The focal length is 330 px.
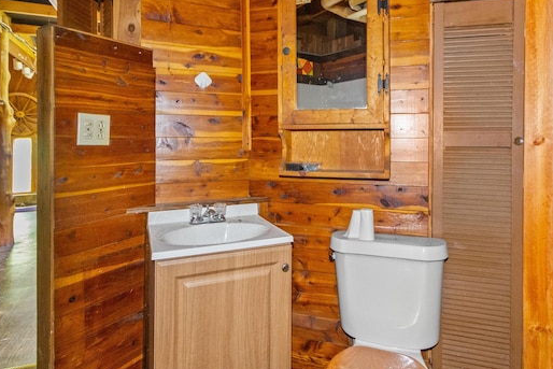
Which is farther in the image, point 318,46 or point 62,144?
point 318,46

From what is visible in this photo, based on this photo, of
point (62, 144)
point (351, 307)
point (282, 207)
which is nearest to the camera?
point (62, 144)

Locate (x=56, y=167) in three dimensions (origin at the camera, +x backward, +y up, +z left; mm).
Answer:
(-1077, 58, 717)

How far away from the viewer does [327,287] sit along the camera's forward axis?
152 cm

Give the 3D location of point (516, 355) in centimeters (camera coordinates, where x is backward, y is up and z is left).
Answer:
(-133, -66, -94)

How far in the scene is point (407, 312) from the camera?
1.26 metres

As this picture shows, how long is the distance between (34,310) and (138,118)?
1.86 m

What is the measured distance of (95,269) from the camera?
1215 millimetres

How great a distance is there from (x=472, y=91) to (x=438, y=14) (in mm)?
347

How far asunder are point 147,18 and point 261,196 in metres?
0.94

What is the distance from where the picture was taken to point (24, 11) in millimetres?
3623

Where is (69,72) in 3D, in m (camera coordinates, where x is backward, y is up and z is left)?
(-1.10, 0.38, 0.70)

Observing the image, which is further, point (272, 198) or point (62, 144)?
point (272, 198)

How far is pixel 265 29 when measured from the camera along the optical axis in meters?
1.53

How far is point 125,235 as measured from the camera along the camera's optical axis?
1332 mm

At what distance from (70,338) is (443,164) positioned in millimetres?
1519

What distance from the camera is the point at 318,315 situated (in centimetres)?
154

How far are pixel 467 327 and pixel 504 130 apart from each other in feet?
2.63

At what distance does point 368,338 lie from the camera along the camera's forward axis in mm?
1311

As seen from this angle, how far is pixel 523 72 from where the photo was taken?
4.15 feet

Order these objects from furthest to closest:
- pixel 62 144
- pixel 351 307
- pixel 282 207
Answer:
pixel 282 207
pixel 351 307
pixel 62 144

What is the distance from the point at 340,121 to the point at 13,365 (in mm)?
2045

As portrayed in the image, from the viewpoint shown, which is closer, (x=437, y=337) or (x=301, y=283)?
(x=437, y=337)
